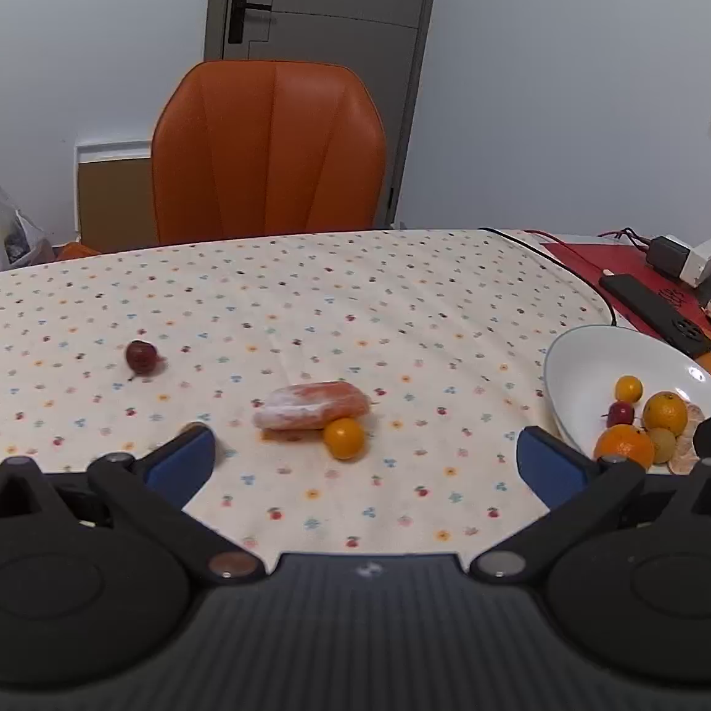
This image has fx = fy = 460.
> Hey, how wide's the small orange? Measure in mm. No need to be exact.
25 millimetres
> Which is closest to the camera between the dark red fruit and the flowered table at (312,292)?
the dark red fruit
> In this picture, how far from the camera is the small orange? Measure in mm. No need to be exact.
268 millimetres
